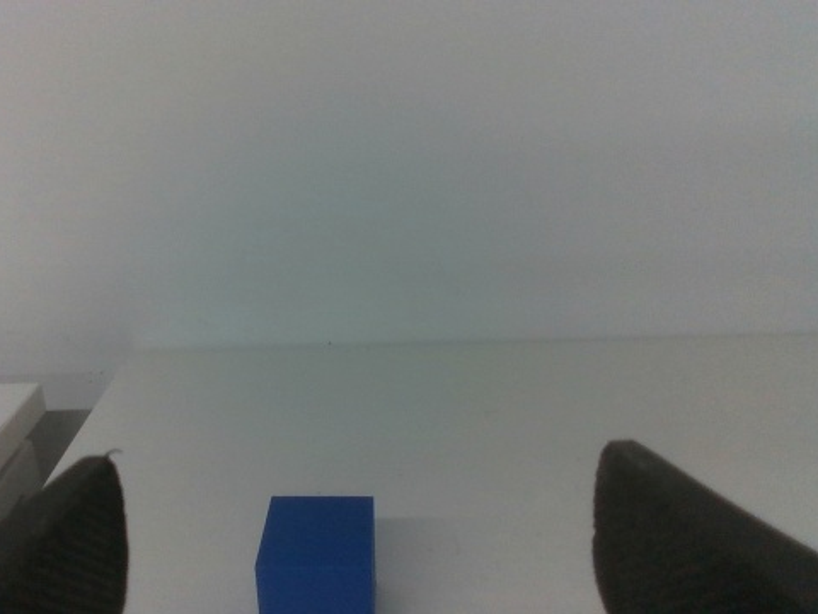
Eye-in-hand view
Input: Quick check: fingertips to the blue cube seen at (x=317, y=551), along the approach axis, how far?
Output: Looking down the gripper's axis, the fingertips are behind the blue cube seen at (x=317, y=551) by 18.1 cm.
Input: I need to line up with the blue cube seen at (x=317, y=551). How far sideways?
Output: The TCP must translate sideways to align with the blue cube seen at (x=317, y=551), by 1.2 cm left.
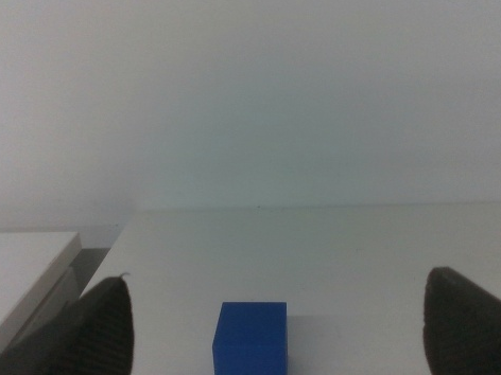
Input: Quick check: fingertips to the blue cube seen at (x=252, y=333), along the approach axis, how far?
Output: Looking down the gripper's axis, the fingertips are behind the blue cube seen at (x=252, y=333) by 18.3 cm.
Input: I need to line up with the blue cube seen at (x=252, y=333). How far sideways?
Output: The TCP must translate sideways to align with the blue cube seen at (x=252, y=333), by 1.2 cm left.
